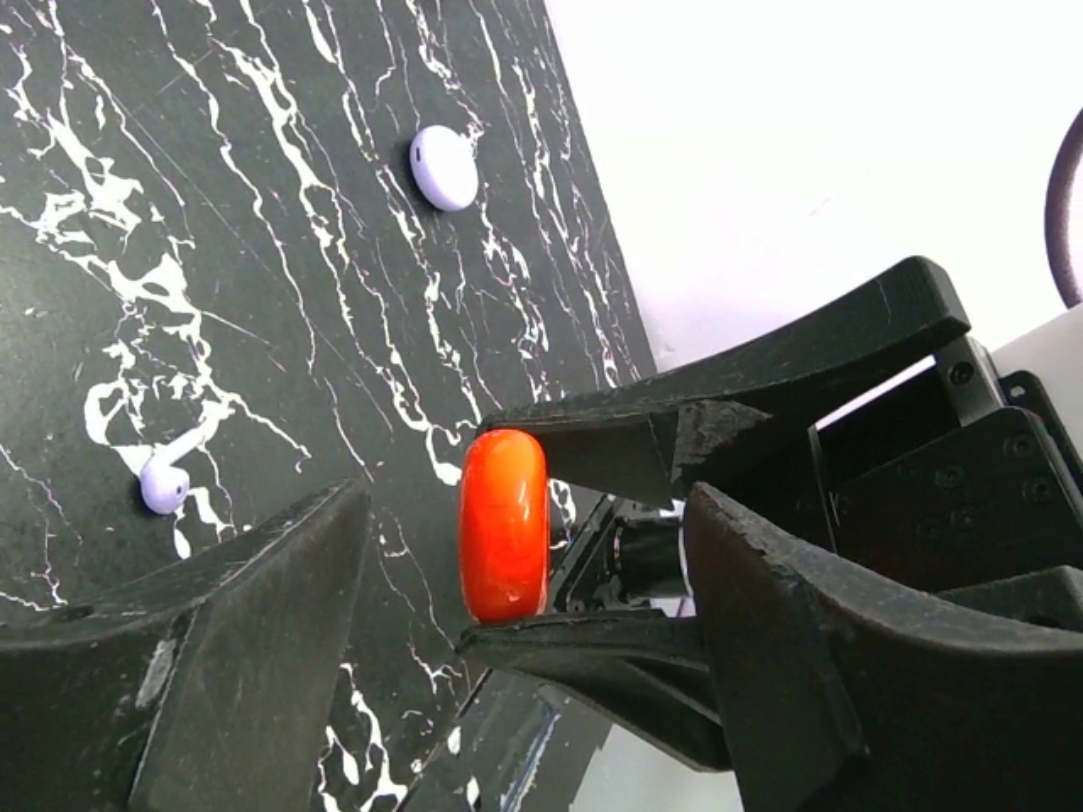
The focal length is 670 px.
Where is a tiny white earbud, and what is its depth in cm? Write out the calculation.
Pixel: (163, 482)
Endpoints: (155, 510), (178, 436)
Apparent span = √((178 − 155)² + (510 − 436)²) = 77 px
Physical span ≈ 2.7 cm
Distance = focal length × physical span / apparent span = 670 × 2.7 / 77 = 23.5 cm
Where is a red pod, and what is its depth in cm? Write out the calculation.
Pixel: (505, 481)
Endpoints: (505, 430), (505, 619)
Apparent span = 619 − 430 = 189 px
Physical span ≈ 4.3 cm
Distance = focal length × physical span / apparent span = 670 × 4.3 / 189 = 15.2 cm
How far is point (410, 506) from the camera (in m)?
0.333
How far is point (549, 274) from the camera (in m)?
0.515
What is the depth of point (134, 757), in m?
0.065
